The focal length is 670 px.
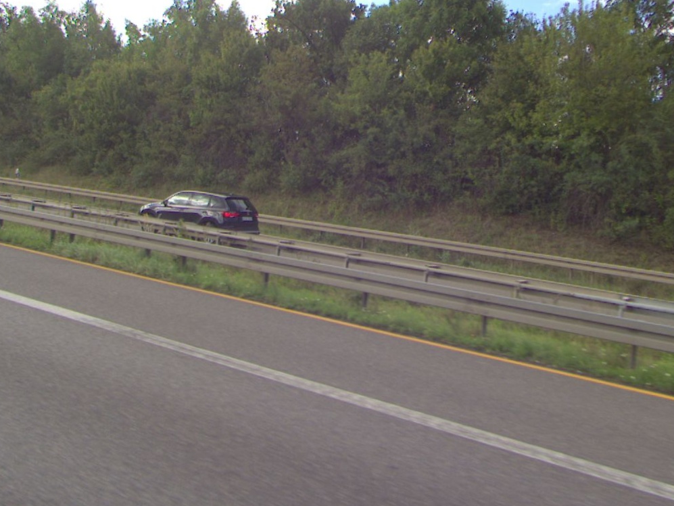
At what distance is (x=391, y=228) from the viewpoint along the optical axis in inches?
1082

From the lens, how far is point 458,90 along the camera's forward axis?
3049 cm

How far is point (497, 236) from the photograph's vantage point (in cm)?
2557

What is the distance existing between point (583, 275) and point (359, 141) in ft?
40.7

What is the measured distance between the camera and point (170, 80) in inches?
1591

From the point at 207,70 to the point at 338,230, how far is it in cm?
1490

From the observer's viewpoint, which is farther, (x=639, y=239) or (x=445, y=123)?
(x=445, y=123)

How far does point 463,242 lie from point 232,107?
16516 millimetres

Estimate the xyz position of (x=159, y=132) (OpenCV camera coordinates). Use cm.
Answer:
(-987, -646, 3683)

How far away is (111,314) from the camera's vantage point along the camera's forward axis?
7973mm

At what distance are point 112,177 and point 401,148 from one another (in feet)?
55.8

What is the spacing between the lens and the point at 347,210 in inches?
1151

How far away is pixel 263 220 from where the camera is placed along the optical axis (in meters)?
20.3

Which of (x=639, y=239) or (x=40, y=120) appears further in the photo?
(x=40, y=120)

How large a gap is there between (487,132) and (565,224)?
17.4 feet

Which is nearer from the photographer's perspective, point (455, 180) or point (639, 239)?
point (639, 239)

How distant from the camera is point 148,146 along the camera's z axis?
3647 cm

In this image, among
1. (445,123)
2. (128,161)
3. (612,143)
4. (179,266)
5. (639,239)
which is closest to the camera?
(179,266)

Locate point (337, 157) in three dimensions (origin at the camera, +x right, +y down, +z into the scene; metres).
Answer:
(0.03, -4.23, 30.50)

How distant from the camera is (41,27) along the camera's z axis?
157 feet

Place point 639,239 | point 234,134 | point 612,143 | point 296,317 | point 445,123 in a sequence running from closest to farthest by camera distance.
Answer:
1. point 296,317
2. point 639,239
3. point 612,143
4. point 445,123
5. point 234,134

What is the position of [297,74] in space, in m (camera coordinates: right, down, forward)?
(-2.09, -8.96, 34.27)

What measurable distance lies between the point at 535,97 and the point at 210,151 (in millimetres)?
16254
